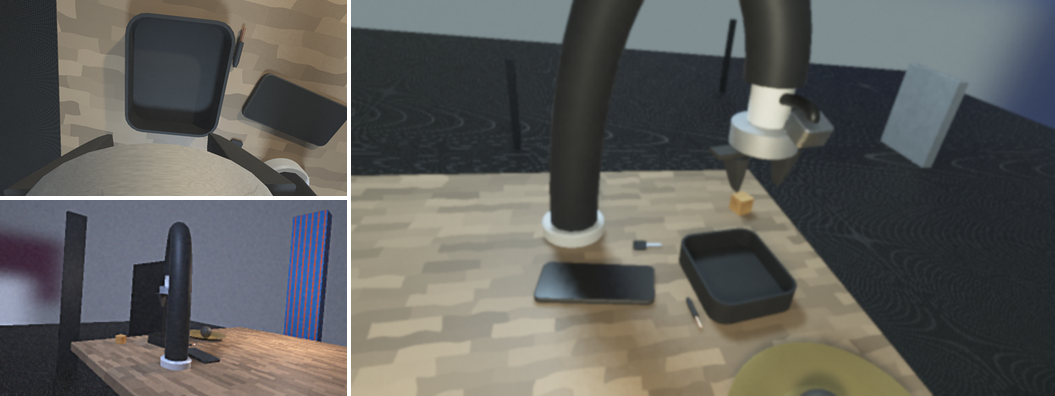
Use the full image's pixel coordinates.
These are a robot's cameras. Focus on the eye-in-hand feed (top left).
right shift needed to reach the tray? Write 1 for yes and 0 for no.

1

How much does the wrist need to advance for the fingertips to be even with the tray?

Along where the gripper points, the separation between its tips and the tray is 14.3 centimeters.

